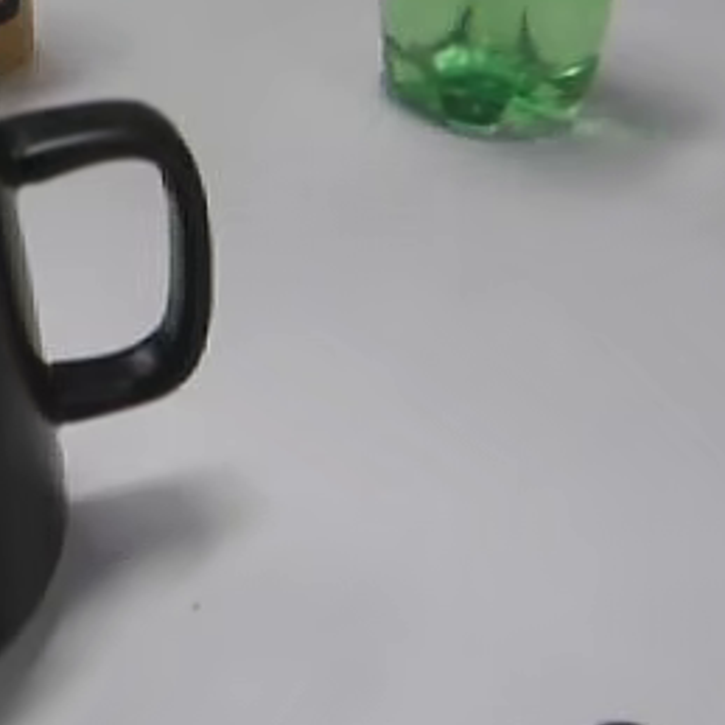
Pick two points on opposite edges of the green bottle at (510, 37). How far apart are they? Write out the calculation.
True size ≈ 5.7 cm
Endpoints: (384, 37), (603, 37)
Size in the image = 603 - 384 = 219 px
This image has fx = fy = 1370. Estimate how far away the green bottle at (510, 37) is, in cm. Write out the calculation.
Depth = focal length × true size / size in the image = 1370 × 5.7 / 219 = 35.7 cm
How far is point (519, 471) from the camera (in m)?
0.268
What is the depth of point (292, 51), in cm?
40.0
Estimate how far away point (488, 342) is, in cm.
29.9
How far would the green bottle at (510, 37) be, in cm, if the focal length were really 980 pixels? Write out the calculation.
Depth = focal length × true size / size in the image = 980 × 5.7 / 219 = 25.5 cm
